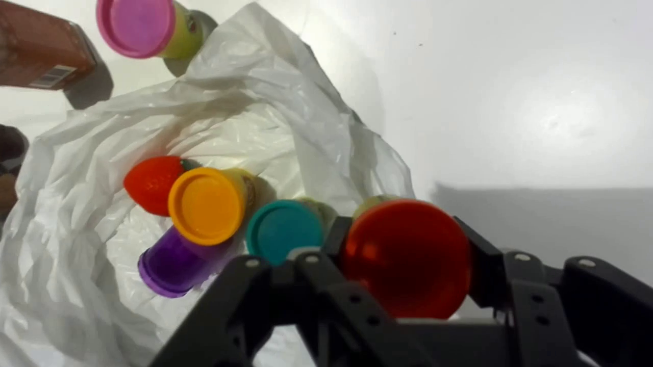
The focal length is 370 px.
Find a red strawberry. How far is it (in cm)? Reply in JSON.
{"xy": [150, 179], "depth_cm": 26.7}
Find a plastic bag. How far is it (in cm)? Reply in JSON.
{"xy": [252, 113], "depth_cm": 28.0}
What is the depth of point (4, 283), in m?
0.263
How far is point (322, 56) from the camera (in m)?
0.270
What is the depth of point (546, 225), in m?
0.264
